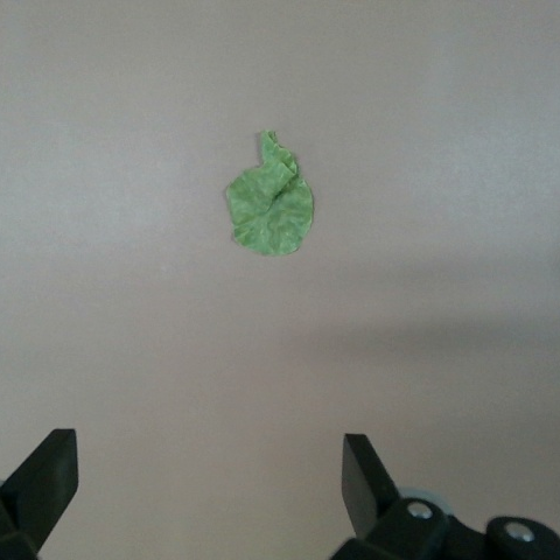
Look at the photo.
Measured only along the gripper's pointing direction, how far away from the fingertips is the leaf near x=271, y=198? About 408 mm
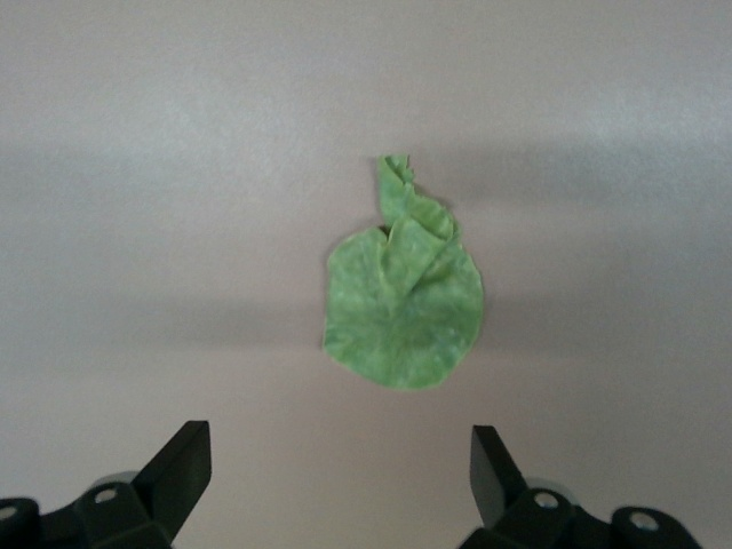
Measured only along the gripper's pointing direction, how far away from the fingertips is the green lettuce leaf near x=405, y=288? About 113 mm
